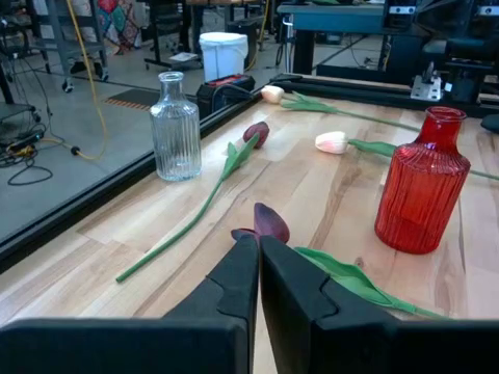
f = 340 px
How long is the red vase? about 13.1cm
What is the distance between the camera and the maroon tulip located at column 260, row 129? about 50.2cm
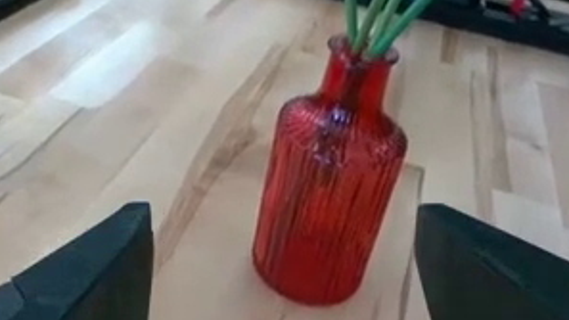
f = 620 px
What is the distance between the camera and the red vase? about 26.1cm
